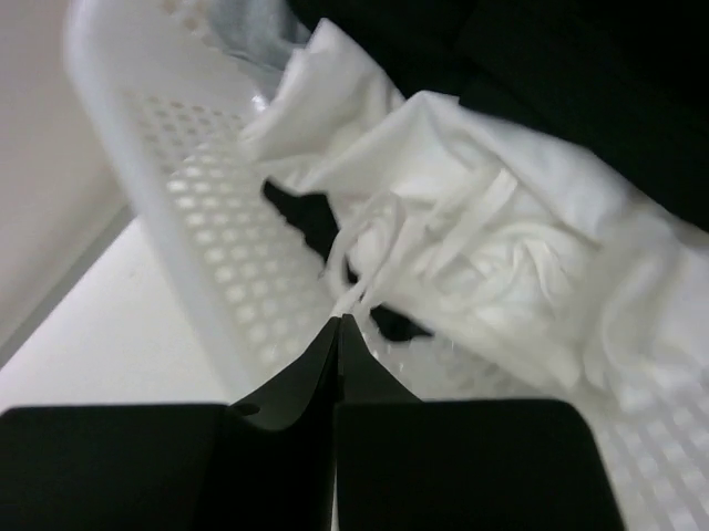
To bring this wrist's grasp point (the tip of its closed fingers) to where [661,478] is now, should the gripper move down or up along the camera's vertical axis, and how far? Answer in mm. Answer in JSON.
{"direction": "down", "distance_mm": 53}

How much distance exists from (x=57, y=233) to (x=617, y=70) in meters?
0.399

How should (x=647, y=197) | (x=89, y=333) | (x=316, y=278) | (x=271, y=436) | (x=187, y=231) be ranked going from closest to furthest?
(x=271, y=436)
(x=647, y=197)
(x=187, y=231)
(x=316, y=278)
(x=89, y=333)

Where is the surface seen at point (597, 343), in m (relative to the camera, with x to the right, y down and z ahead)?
(0.087, 0.027, 0.155)

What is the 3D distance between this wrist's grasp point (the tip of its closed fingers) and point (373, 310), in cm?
8.2

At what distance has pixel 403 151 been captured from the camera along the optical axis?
0.171 meters

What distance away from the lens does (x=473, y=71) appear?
0.150m

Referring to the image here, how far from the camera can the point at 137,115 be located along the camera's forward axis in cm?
21.6

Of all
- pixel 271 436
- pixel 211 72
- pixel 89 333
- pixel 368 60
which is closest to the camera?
pixel 271 436

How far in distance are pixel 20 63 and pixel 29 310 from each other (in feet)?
0.870

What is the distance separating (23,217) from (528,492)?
1.294ft

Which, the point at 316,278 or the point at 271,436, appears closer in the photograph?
the point at 271,436

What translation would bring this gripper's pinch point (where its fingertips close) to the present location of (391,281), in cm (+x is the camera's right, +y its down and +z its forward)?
(2.1, -1.4, 4.8)

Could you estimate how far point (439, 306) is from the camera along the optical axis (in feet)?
0.655

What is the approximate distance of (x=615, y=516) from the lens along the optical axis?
0.029 meters

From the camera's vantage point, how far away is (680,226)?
0.424ft

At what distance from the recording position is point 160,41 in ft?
0.750

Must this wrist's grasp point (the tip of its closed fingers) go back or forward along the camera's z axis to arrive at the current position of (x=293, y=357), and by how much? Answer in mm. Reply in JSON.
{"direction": "forward", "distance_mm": 40}

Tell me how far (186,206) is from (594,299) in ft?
0.577

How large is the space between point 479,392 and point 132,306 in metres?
0.278

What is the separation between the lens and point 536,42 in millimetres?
131

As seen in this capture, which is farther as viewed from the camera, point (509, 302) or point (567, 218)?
point (509, 302)

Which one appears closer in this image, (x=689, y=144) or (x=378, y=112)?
(x=689, y=144)

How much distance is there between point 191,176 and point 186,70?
7.3cm

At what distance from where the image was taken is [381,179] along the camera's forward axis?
0.181 meters

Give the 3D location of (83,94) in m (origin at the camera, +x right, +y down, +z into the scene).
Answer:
(-0.132, -0.085, 0.208)

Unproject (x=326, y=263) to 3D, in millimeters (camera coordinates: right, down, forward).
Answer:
(-16, -3, 228)
